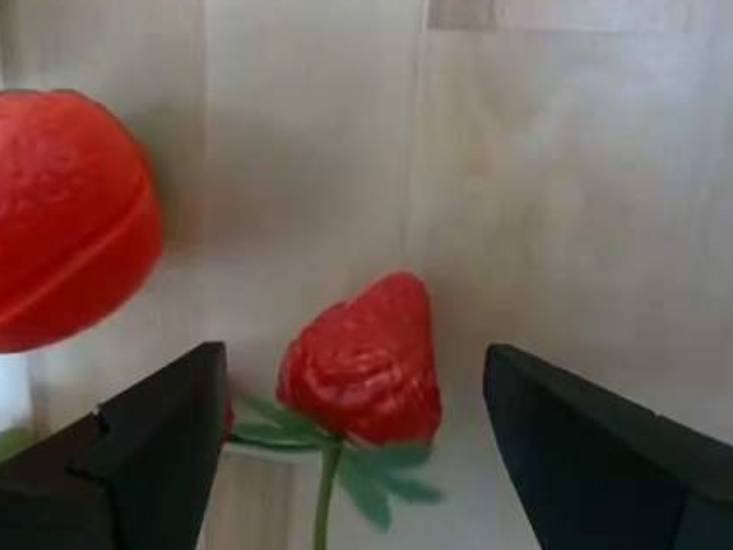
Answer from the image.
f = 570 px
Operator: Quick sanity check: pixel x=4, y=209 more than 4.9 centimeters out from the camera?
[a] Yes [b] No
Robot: a
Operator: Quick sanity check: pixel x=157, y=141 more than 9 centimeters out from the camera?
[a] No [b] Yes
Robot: b
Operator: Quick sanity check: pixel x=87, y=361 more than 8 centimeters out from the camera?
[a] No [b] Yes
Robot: b
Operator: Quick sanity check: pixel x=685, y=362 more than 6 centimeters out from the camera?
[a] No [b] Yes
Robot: b
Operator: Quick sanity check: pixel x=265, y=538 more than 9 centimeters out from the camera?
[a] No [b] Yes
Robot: b
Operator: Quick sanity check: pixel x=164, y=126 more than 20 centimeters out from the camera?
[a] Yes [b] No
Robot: b
